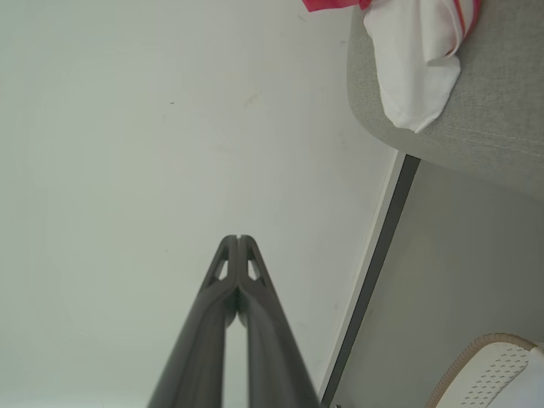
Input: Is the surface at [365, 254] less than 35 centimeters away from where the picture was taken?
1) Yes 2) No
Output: 2)
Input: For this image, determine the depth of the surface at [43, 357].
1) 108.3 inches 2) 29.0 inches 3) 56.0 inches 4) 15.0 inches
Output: 2)
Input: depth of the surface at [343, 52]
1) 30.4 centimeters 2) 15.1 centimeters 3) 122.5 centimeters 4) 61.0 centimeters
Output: 4)
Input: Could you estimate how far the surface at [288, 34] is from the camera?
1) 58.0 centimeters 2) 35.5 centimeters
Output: 1)
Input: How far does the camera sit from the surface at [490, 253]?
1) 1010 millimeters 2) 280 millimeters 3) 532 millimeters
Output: 3)
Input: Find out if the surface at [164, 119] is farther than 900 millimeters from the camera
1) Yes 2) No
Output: 2)
